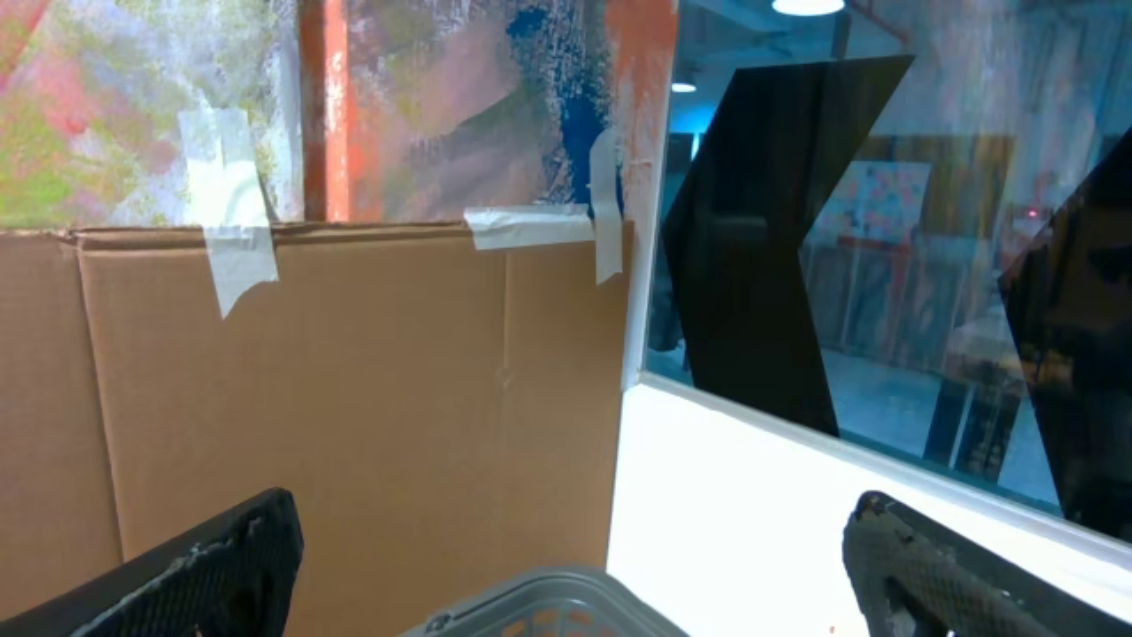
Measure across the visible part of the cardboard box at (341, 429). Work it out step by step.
Actual size ≈ 60.1 cm
Endpoints: (105, 429), (616, 429)
Apparent size = 616 − 105 = 511 px
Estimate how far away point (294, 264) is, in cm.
49.7
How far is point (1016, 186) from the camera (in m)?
0.523
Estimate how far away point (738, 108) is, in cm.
71.6
